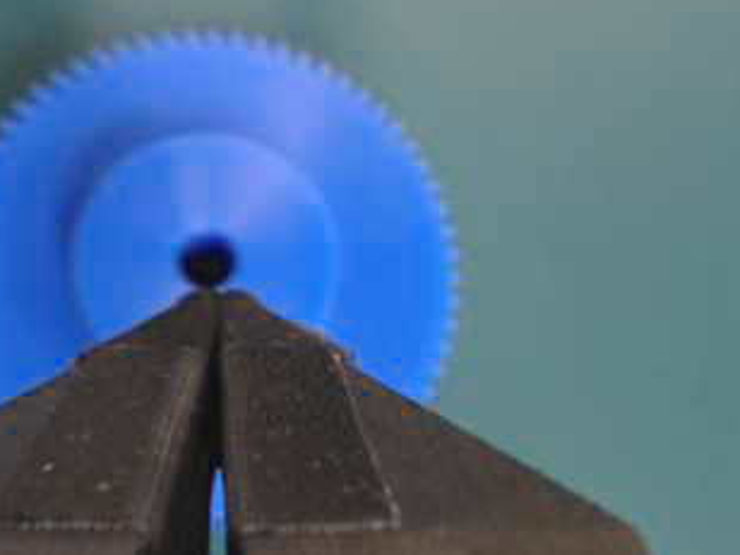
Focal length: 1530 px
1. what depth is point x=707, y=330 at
Looks like 34.7 cm.
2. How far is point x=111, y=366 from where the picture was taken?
About 13.4 cm.
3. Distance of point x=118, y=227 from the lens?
31.4 cm from the camera.
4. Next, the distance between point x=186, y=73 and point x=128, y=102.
1.4 cm
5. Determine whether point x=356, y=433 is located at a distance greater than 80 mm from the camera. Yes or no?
Yes.
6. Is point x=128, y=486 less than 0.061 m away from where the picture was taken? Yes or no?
No.
